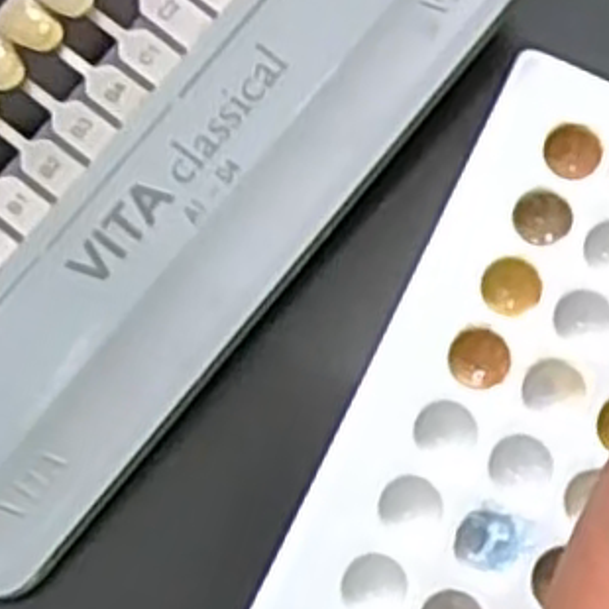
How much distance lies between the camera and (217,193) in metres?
0.21

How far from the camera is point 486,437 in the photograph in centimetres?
19.7

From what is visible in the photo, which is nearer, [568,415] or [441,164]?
[568,415]

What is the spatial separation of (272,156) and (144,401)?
0.05 meters

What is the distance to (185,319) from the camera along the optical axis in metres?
0.20

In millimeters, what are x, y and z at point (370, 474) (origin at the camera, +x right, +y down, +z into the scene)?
(11, 27, 196)

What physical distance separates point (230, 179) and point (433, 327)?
0.136 feet

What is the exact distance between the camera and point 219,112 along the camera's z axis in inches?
8.27

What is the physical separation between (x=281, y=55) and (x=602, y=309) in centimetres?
6.9

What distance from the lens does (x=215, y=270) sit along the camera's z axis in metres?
0.20

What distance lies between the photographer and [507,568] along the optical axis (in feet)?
0.62

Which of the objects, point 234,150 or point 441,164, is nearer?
point 234,150

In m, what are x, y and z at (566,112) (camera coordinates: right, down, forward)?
(0.046, -0.033, 0.214)

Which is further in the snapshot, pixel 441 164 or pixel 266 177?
pixel 441 164

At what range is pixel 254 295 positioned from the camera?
0.20 metres

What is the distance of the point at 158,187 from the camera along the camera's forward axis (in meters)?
0.21

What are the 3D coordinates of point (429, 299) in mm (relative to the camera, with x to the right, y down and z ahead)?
(21, -1, 205)

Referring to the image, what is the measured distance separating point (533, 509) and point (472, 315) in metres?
0.03

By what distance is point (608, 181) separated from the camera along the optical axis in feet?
0.69

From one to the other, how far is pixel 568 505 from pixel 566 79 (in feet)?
0.25
